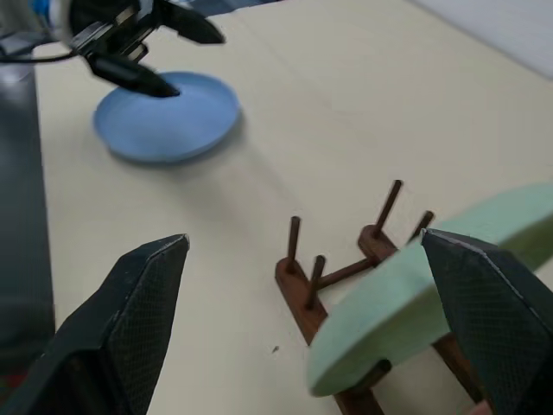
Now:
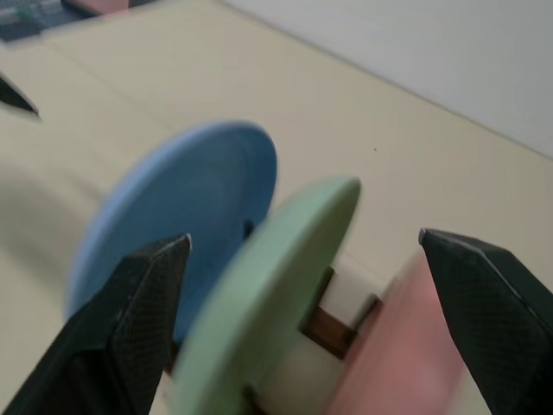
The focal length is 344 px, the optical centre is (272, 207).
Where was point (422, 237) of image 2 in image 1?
on the gripper
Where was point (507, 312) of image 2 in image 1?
on the gripper
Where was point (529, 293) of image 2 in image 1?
on the gripper
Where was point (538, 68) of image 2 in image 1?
out of view
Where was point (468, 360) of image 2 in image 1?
on the gripper
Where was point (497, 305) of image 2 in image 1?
on the gripper
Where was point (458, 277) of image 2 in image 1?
on the gripper
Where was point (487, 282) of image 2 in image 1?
on the gripper
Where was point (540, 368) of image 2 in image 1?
on the gripper
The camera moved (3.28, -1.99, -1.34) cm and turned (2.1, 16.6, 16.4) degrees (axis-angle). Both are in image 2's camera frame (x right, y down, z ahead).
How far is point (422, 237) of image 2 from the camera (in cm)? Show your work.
In image 1: it moves with the camera, so can't triangulate
Depth by eye ≈ 10.0 cm
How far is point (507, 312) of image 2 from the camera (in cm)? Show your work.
In image 1: it moves with the camera, so can't triangulate
Depth by eye ≈ 6.5 cm
